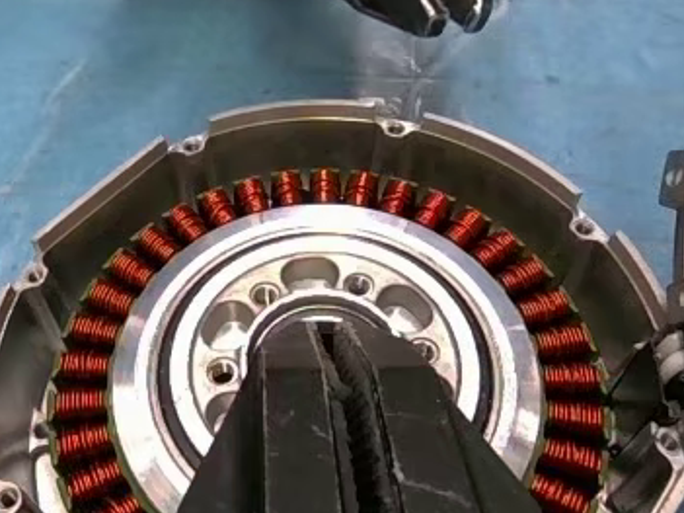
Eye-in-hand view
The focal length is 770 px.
- closer: point (x=649, y=88) or point (x=170, y=270): point (x=170, y=270)
- depth to point (x=260, y=422): 6.8 cm
- sensor-to-point (x=614, y=34) distance: 22.5 cm
- depth at point (x=322, y=145): 13.5 cm
